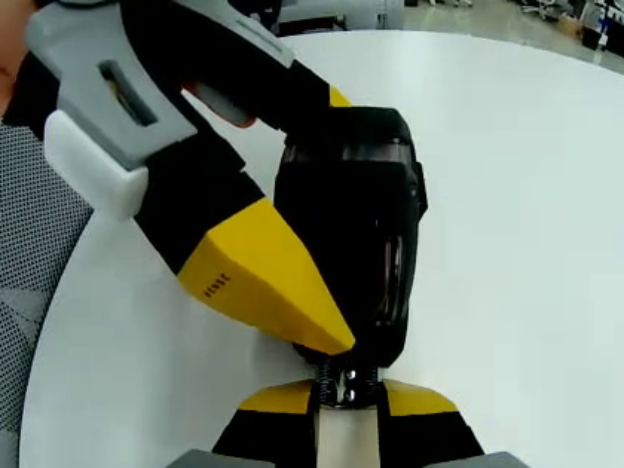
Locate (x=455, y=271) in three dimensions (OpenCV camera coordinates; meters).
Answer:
(0.073, 0.019, 0.148)

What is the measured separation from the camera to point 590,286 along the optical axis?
0.412 ft

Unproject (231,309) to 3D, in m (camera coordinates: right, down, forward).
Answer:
(-0.021, 0.019, 0.076)

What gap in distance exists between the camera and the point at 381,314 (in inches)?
3.67

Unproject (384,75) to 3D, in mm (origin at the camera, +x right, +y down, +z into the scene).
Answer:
(70, -162, 285)

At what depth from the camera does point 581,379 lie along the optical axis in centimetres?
9.9

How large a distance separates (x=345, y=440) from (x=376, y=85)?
0.284m

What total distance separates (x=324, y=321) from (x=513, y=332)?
106mm

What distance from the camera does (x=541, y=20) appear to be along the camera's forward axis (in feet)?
9.219

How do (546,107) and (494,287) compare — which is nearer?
(494,287)

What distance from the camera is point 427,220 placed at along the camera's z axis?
0.170 m

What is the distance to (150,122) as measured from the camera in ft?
0.215

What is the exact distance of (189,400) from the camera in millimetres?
128

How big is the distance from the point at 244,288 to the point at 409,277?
0.051m

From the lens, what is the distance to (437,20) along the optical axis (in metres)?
2.678

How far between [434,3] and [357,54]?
4219 millimetres

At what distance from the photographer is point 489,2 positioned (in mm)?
3230

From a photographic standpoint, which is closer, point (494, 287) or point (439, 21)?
point (494, 287)

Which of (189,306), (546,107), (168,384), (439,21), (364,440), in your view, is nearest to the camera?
(364,440)

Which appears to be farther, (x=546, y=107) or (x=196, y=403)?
(x=546, y=107)

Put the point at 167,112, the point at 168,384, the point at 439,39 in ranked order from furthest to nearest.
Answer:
the point at 439,39
the point at 168,384
the point at 167,112

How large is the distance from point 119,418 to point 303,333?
0.132 m

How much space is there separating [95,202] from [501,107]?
0.301 m
